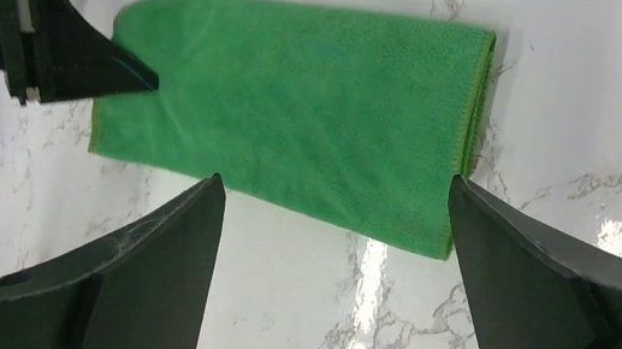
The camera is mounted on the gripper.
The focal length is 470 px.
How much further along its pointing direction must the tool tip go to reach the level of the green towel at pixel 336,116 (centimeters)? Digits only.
13.5
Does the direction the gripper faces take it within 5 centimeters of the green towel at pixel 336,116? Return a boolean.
false
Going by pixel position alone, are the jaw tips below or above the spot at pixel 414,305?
above
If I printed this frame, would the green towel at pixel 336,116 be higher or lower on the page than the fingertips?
higher
